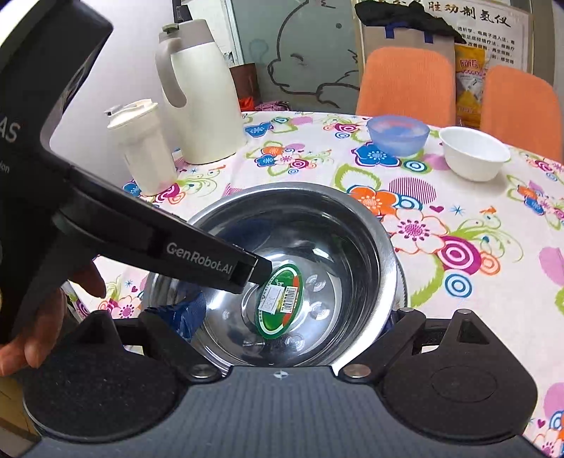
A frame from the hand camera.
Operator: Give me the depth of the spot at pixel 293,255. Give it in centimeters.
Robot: 17.3 cm
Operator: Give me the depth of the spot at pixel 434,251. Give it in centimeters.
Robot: 22.2 cm
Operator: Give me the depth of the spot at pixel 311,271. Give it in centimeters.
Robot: 16.2 cm
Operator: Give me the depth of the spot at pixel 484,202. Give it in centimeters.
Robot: 25.9 cm
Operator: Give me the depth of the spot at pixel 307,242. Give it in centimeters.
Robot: 17.1 cm
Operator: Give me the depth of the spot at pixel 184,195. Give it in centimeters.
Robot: 37.0 cm
